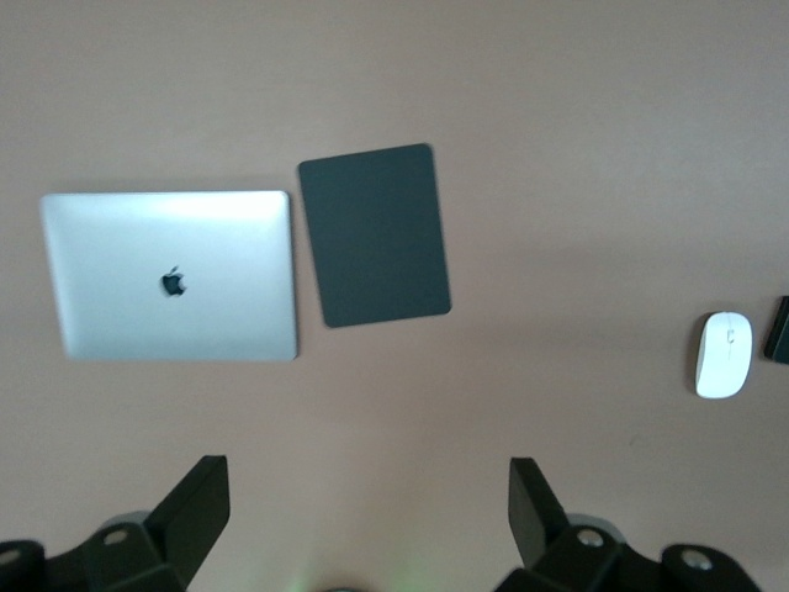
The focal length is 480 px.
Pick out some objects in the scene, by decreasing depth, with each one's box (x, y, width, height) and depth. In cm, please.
silver laptop: [41, 191, 256, 169], 59.2 cm
white computer mouse: [695, 312, 57, 86], 58.0 cm
dark mouse pad: [298, 144, 153, 183], 57.8 cm

